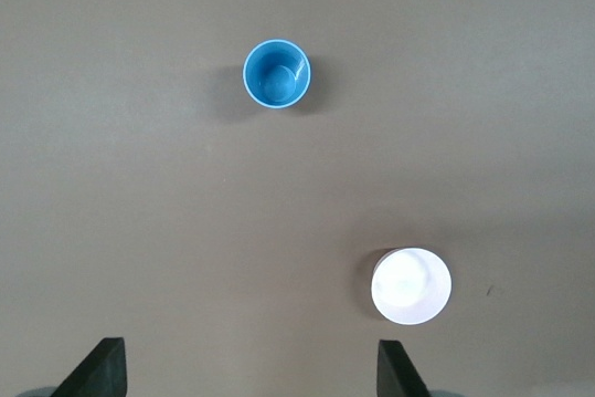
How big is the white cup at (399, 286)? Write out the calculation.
Physical size ≈ 12.1 cm
Edge pixels: (371, 286), (452, 286)
Size in pixels = 452 − 371 = 81 px
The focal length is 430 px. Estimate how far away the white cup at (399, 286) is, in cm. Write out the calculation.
Depth = focal length × physical size / size in pixels = 430 × 12.1 / 81 = 64.2 cm
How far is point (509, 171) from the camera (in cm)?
64.7
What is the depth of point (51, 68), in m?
0.625
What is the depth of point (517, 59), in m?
0.621
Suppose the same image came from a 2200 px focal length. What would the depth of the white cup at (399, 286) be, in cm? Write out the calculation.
Depth = focal length × physical size / size in pixels = 2200 × 12.1 / 81 = 328.6 cm
